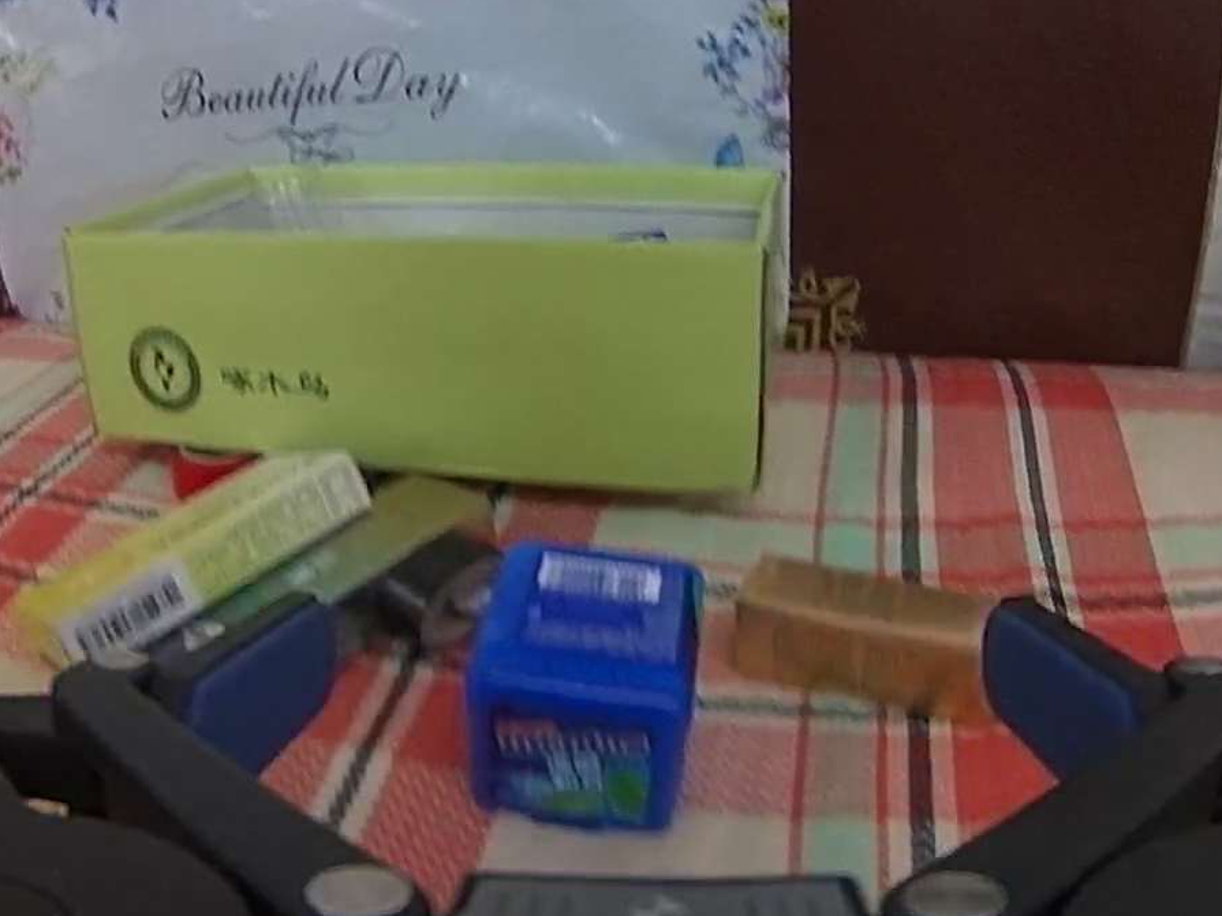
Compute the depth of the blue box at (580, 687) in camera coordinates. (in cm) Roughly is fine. About 22 centimeters.
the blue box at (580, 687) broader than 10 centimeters Nope.
